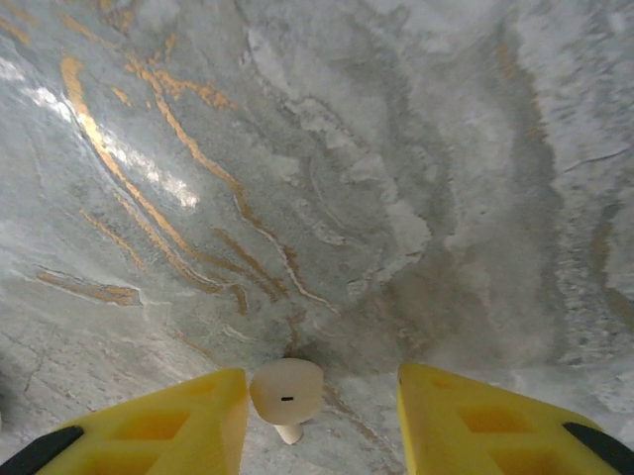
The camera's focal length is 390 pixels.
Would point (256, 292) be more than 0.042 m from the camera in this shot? Yes
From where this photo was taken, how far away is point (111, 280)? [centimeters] Around 8.9 cm.
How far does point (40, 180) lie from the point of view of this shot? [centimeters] Somewhere near 7.7 cm.
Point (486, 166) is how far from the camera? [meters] Roughly 0.071 m.
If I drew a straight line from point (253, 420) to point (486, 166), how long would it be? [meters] Just about 0.091 m.
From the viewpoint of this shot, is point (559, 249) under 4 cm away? No
